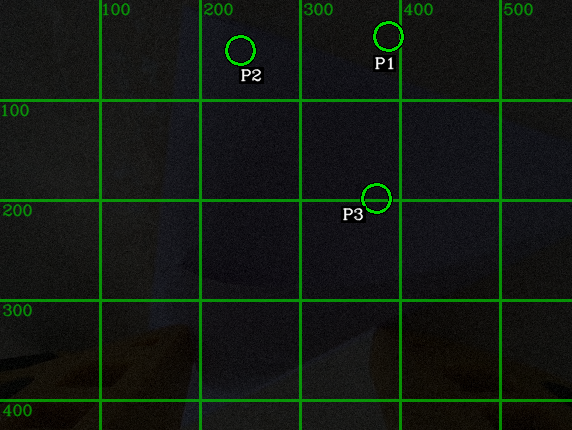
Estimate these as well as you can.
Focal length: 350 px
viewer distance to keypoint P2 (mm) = 77
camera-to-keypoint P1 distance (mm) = 65
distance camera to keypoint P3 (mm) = 76
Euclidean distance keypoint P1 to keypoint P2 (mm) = 31
